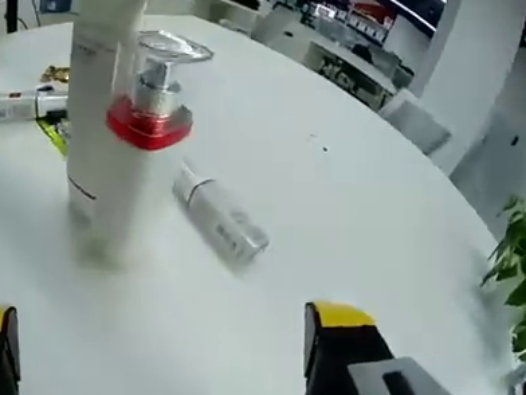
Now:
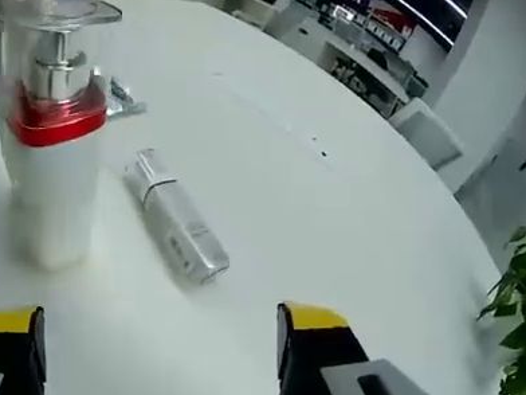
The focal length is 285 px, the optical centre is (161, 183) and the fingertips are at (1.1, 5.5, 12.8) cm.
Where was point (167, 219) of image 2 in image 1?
[212, 211]
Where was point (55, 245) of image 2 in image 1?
[134, 240]
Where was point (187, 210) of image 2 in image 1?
[228, 202]
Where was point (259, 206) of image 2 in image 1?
[279, 197]
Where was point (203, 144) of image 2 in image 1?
[224, 148]
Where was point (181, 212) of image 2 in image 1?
[223, 204]
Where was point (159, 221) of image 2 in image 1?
[204, 214]
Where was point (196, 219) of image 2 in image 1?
[236, 209]
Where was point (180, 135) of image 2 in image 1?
[204, 141]
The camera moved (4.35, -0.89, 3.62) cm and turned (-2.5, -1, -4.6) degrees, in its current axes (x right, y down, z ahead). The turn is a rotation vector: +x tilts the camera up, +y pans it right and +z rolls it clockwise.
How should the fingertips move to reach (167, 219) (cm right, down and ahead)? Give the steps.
Same point in image 1: (212, 211)
Lens distortion: small
Without the rotation = (212, 211) rotated by (2.5, 1, 4.6) degrees = (215, 203)
Parallax in x = 215 - 167 = 48 px
Pixels from centre = 215 - 161 = 54 px
Depth = (focal length × move right - pixels from centre × move ahead) / parallax = (285 × 4.35 - 54 × 3.62) / 48 = (1239.75 - 195.48) / 48 = 1044.27 / 48 = 21.8 cm
Right of the camera = (x - centre x) × depth / focal length = (167 - 161) × 21.8 / 285 = 0.5 cm
Down from the camera = (y - centre y) × depth / focal length = (219 - 183) × 21.8 / 285 = 2.8 cm
Offset = (right, down, depth) - fingertips = (0.5, 2.8, 21.8) - (1.1, 5.5, 12.8) = (-0.6, -2.7, 9.0) cm
Between the fingers? no
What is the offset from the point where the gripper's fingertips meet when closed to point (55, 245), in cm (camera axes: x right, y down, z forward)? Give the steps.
Same point in image 1: (134, 240)
Lens distortion: too large to triangulate
Estimated depth ≈ 16.0 cm
Right of the camera ≈ -6.3 cm
Down from the camera ≈ 3.7 cm
Offset = (right, down, depth) - fingertips = (-6.3, 3.7, 16.0) - (1.1, 5.5, 12.8) = (-7.4, -1.8, 3.2) cm
Between the fingers? no
